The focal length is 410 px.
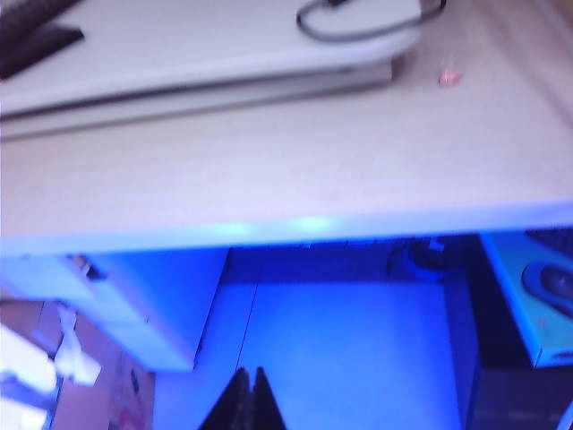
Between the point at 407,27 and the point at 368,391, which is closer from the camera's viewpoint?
the point at 407,27

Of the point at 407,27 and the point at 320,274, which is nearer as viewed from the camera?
the point at 407,27

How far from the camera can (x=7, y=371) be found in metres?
0.72

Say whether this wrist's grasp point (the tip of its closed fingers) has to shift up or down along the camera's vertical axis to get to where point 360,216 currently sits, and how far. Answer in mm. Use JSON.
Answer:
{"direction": "up", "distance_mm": 35}

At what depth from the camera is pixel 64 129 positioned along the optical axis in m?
0.48

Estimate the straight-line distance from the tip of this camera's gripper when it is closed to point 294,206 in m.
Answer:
0.20

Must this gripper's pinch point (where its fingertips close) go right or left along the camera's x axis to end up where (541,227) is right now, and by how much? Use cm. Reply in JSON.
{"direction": "right", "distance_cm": 16.3}

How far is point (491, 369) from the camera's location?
1.615 ft

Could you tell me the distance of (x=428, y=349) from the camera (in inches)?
36.81

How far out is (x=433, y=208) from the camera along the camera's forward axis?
0.26 metres

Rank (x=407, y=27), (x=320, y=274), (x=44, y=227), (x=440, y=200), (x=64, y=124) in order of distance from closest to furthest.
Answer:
(x=440, y=200) < (x=407, y=27) < (x=44, y=227) < (x=64, y=124) < (x=320, y=274)

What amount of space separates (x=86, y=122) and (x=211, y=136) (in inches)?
6.68

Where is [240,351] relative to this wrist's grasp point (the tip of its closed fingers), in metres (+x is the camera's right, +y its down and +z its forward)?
(-0.125, 0.324, 0.974)

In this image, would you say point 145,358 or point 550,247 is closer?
point 550,247

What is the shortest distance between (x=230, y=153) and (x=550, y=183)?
24.4 cm

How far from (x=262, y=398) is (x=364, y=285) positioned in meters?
1.05

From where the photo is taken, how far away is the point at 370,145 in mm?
324

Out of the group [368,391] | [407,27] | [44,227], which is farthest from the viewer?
[368,391]

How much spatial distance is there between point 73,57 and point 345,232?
0.40 meters

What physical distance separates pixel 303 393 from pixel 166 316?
0.37 metres

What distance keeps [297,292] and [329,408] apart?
31.7 centimetres

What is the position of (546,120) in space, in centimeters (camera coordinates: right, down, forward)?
(18.5, -6.8, 29.6)

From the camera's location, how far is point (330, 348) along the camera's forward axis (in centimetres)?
99.9

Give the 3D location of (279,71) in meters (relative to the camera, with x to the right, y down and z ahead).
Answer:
(-0.010, -0.124, 0.354)

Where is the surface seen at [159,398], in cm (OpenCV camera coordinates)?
(-33.8, 47.3, 105.0)

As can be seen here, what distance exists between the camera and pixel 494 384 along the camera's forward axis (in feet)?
1.67

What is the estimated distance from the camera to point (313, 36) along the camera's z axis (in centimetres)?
35.5
